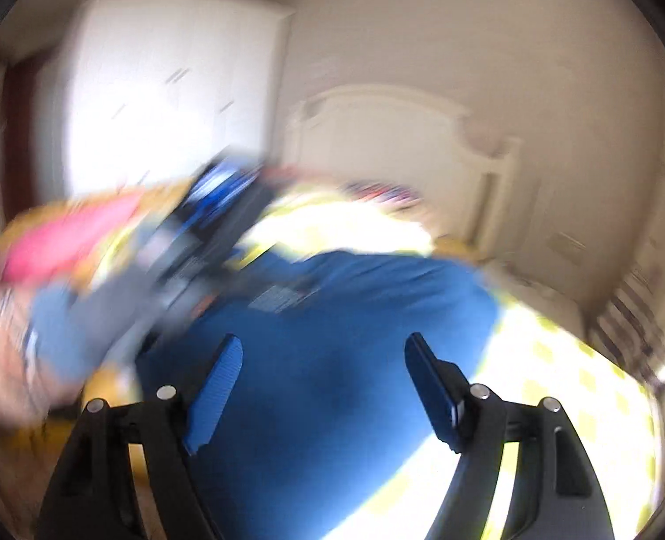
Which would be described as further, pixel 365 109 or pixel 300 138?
pixel 300 138

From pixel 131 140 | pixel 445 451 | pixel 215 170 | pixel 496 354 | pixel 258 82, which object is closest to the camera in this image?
pixel 445 451

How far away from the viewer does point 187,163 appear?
167.9 cm

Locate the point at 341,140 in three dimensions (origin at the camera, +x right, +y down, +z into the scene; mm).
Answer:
(60, -767, 1482)

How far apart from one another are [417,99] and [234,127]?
138.1 cm

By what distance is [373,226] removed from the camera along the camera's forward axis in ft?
1.939

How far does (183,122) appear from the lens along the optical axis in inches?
59.11

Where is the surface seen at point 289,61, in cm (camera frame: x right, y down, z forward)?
(-31.6, -158.6, 160.2)

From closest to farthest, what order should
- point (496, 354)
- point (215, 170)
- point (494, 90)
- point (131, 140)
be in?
1. point (215, 170)
2. point (496, 354)
3. point (494, 90)
4. point (131, 140)

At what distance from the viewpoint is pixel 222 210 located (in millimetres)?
203

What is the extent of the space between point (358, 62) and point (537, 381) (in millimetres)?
1690

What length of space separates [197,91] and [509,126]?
1908mm

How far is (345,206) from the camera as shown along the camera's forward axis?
585mm

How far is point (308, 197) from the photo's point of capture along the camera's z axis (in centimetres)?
59.6

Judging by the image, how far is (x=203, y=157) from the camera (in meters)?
1.746

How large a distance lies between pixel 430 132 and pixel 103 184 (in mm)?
2048

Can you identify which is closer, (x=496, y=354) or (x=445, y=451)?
(x=445, y=451)

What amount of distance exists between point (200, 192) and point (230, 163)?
4.0cm

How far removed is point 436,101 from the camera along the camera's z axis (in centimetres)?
105.2

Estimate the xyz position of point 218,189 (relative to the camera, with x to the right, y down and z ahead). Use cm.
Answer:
(-9.6, -6.8, 20.8)

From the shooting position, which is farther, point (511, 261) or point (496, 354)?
point (511, 261)

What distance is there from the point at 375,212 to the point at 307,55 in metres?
1.648

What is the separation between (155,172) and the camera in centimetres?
154.1
